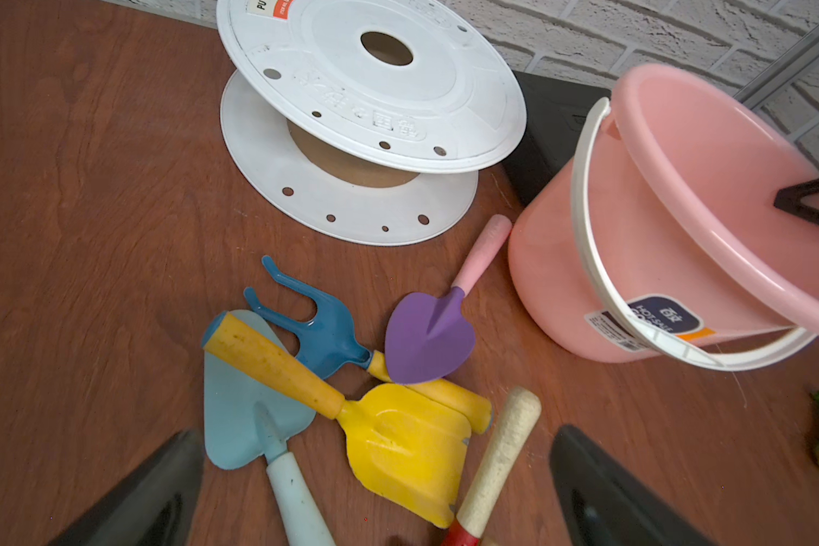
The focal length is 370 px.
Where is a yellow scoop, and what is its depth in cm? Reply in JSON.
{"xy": [406, 434], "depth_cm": 26.2}
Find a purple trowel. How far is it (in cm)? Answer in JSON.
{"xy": [431, 337], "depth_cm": 30.5}
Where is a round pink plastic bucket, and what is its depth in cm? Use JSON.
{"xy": [659, 258], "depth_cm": 23.3}
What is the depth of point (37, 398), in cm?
21.7
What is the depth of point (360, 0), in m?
0.378
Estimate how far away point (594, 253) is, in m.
0.252
